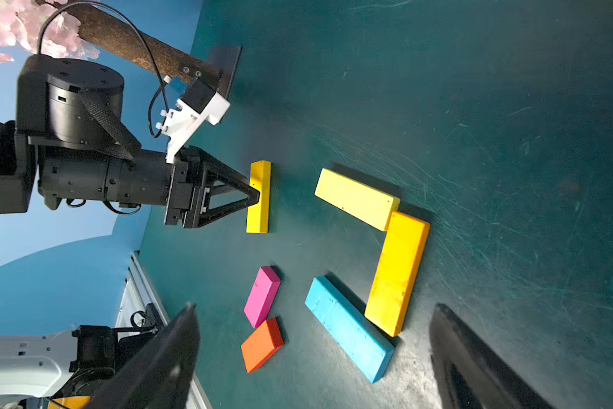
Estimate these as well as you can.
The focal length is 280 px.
**Question:** tool tip to the yellow bar located at 408,232, distance please
**Answer:** approximately 6.0 in

